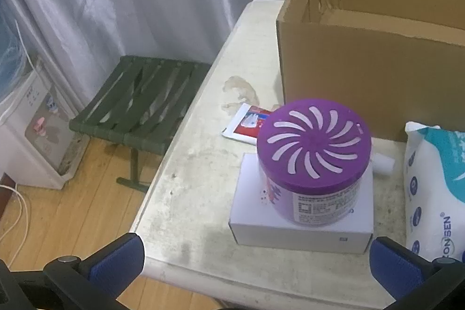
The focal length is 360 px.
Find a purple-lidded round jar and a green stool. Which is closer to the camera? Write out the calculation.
Purple-lidded round jar: at (311, 144), depth: about 22.0 cm
Green stool: at (139, 106), depth: about 76.7 cm
Compare the depths: 22.0 < 76.7
Closer: purple-lidded round jar
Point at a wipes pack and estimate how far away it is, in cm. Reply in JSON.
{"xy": [460, 210], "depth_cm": 21.1}
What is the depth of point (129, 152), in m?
0.993
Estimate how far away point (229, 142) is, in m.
0.356
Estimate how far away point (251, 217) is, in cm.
27.1
